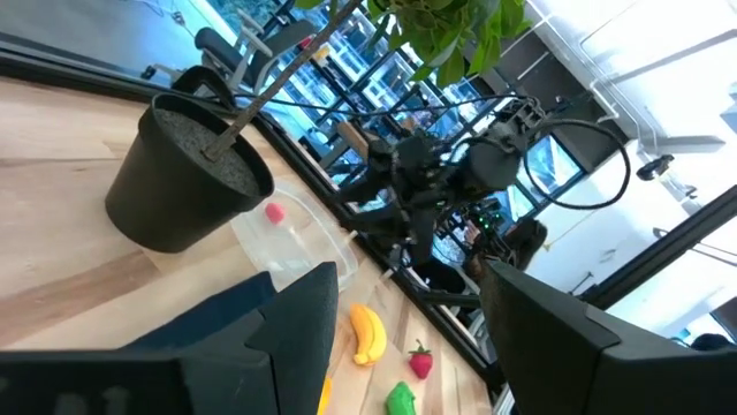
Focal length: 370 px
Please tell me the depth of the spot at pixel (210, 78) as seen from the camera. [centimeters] Around 66.4 cm.
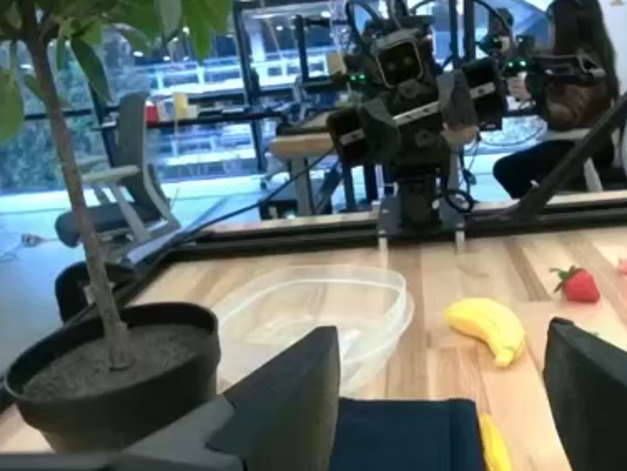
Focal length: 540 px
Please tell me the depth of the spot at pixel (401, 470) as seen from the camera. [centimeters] Around 32.2 cm.
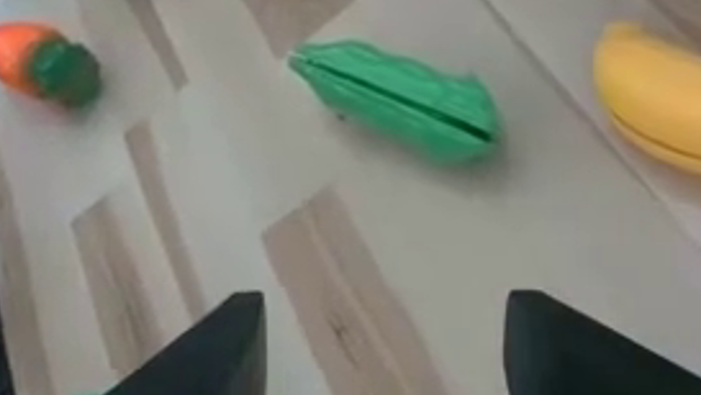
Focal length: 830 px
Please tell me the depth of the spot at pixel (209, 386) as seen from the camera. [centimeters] Around 7.6 cm.
